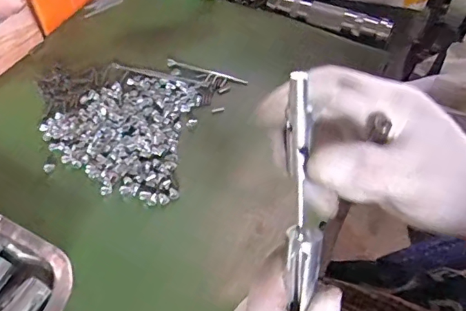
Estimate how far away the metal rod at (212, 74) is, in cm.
48.6
